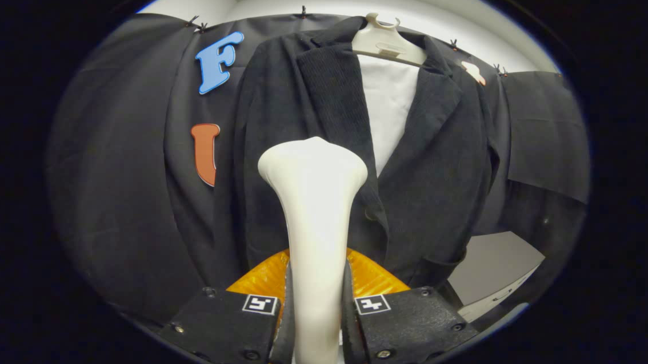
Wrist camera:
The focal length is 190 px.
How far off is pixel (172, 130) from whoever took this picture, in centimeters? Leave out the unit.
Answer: 58.1
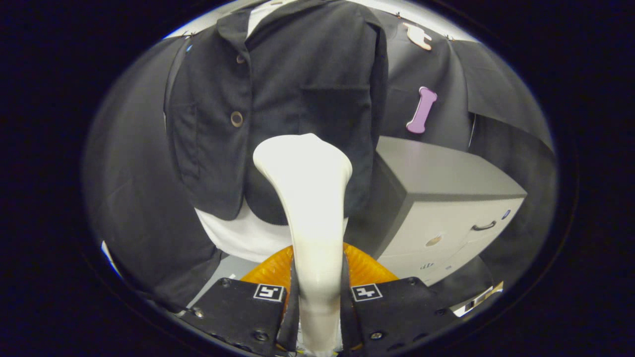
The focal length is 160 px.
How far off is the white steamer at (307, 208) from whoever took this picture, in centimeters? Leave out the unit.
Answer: 11.6
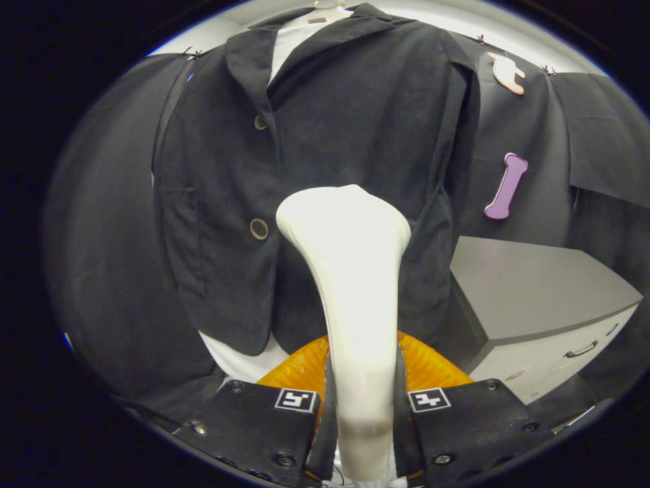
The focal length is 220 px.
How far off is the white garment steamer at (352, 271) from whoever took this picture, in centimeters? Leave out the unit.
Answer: 11.8
